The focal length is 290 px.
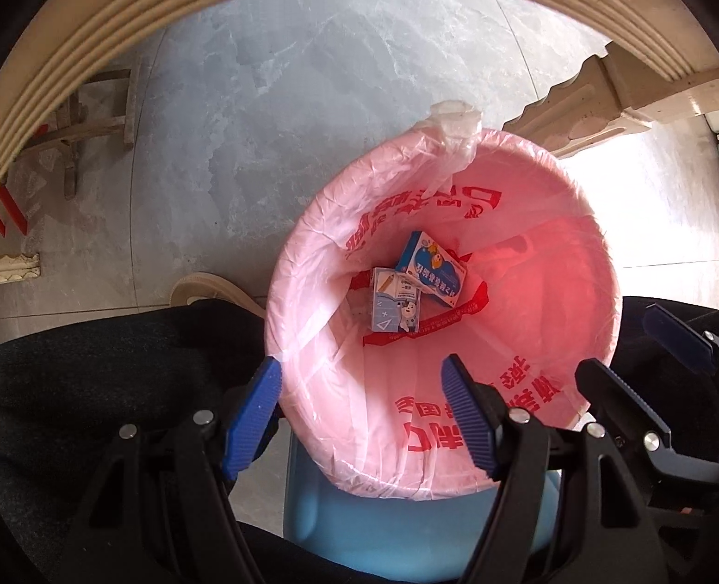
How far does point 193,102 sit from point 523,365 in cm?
63.9

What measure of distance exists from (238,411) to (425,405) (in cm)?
23.0

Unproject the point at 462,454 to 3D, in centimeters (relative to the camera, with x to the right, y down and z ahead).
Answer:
(8.8, 13.9, 20.3)

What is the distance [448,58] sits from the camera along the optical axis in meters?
0.366

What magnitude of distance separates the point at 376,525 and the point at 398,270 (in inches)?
11.02

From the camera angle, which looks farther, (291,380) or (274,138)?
(274,138)

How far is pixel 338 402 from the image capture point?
208 mm

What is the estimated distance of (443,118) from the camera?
5.04 inches

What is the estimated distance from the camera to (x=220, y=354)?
20.7 cm

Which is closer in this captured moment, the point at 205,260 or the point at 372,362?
the point at 372,362

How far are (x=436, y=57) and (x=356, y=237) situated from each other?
0.424m

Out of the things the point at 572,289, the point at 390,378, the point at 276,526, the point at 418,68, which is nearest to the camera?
the point at 572,289

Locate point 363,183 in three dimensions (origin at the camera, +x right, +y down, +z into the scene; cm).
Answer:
(0.2, -5.7, 14.1)

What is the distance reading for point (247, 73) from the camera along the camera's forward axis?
0.364m

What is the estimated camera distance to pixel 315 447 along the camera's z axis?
0.157m

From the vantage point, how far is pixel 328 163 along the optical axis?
1.296 feet

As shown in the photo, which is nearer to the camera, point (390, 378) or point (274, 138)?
point (390, 378)

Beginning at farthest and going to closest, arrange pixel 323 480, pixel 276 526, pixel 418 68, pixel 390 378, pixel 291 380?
1. pixel 276 526
2. pixel 418 68
3. pixel 390 378
4. pixel 323 480
5. pixel 291 380

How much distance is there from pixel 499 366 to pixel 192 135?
0.577m

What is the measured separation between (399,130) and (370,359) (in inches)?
13.40

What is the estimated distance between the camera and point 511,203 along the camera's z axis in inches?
7.92

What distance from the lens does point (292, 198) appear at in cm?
40.1

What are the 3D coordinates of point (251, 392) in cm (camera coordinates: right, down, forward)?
(-3.7, 3.4, 8.8)
